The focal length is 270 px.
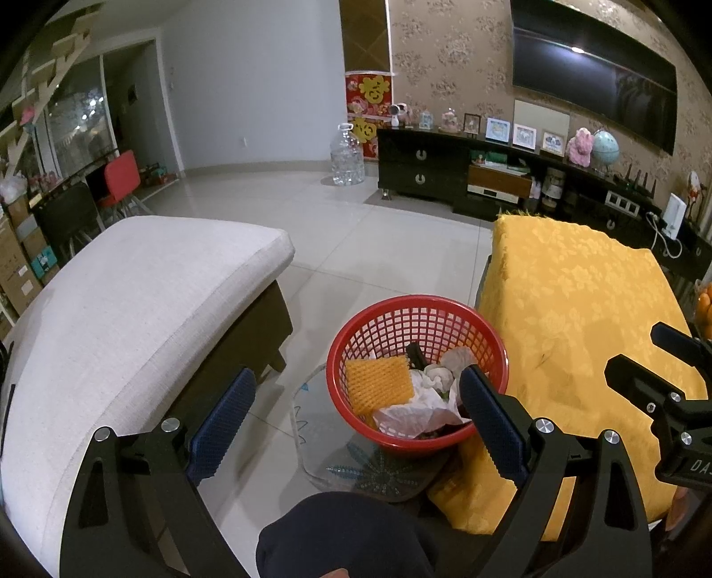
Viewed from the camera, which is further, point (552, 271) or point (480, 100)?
point (480, 100)

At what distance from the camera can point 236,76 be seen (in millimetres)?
1705

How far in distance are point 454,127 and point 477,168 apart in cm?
25.4

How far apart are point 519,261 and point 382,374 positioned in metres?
0.336

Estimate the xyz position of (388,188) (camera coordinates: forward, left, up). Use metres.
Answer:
(1.487, -0.184, 0.615)

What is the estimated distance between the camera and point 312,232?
133.9 centimetres

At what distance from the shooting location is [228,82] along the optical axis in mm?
1762

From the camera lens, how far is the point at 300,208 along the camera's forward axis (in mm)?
1571

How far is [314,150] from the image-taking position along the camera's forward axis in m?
2.008

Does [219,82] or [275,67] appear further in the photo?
[219,82]

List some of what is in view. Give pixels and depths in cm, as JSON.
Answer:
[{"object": "red basket", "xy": [418, 307], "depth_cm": 37.2}]

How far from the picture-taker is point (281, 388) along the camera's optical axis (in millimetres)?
718

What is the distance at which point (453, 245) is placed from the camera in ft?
3.884

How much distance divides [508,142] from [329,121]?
131.3cm

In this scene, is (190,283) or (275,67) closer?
(190,283)

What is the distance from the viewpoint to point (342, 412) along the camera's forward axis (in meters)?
0.258

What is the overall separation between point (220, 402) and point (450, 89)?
1903 millimetres

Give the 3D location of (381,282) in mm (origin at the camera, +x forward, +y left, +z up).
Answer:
(1018, -93, 47)
